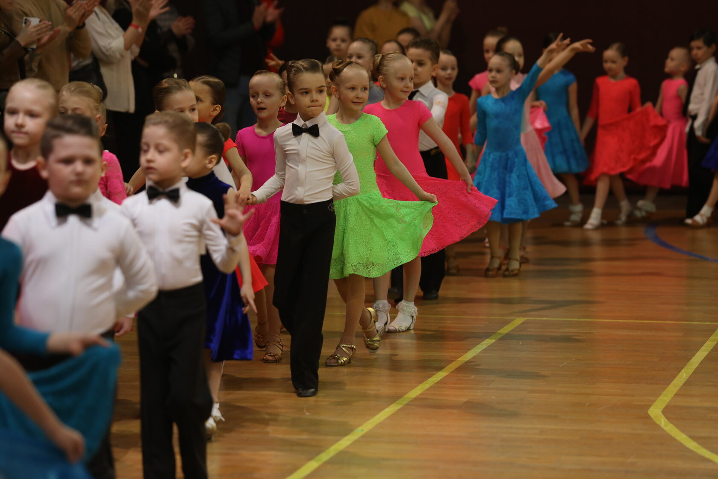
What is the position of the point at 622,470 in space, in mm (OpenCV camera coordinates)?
(881, 769, 6383)

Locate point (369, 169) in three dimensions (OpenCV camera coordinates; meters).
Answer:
(0.05, -0.34, 9.41)

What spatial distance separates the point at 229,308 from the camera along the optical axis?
733 cm

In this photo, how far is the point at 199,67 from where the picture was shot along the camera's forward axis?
23.7 metres

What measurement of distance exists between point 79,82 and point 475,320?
4048mm

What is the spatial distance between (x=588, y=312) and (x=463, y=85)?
488 inches

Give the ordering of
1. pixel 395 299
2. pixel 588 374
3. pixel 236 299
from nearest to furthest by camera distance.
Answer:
pixel 236 299, pixel 588 374, pixel 395 299

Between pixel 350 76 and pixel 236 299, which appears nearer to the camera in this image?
pixel 236 299

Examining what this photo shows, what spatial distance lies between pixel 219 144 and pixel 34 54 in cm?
488

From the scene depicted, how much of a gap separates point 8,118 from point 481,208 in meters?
5.36

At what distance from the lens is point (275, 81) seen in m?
9.52

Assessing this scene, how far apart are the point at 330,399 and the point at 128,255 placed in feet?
9.74

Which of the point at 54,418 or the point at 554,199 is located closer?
the point at 54,418

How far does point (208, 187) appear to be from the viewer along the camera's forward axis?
24.0 ft

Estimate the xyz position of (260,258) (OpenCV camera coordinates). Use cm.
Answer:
(-51, 10, 981)

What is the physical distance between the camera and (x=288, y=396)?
27.0 feet

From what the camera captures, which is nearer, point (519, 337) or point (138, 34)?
point (519, 337)

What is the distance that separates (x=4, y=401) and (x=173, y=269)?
4.32ft

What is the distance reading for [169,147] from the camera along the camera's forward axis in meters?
5.86

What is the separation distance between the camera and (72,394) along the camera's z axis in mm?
4613

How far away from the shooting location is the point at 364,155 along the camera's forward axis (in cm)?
931

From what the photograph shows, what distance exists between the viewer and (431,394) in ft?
26.9

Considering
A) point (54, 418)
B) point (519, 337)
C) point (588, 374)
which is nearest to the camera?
point (54, 418)
